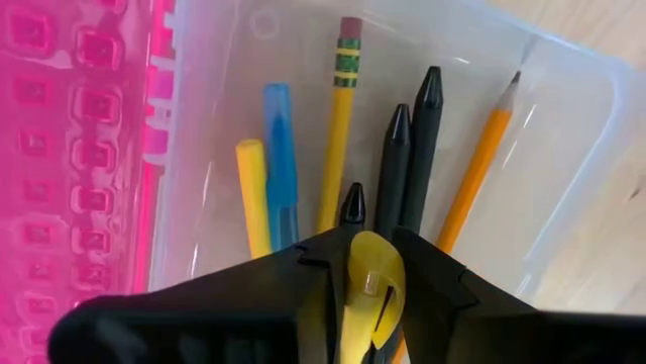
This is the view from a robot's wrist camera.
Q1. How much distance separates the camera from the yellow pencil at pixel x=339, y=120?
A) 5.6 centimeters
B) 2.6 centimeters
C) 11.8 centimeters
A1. C) 11.8 centimeters

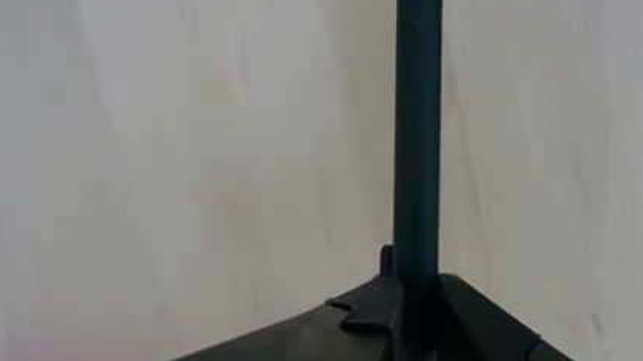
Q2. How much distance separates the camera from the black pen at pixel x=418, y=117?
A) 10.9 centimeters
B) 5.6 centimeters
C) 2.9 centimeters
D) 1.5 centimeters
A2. A) 10.9 centimeters

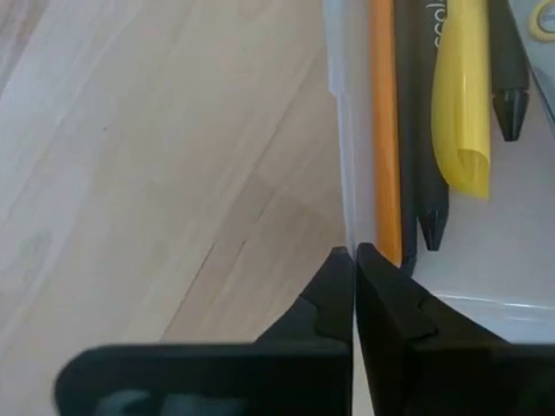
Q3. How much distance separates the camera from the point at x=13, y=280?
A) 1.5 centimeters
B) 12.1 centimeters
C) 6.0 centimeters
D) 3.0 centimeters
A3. B) 12.1 centimeters

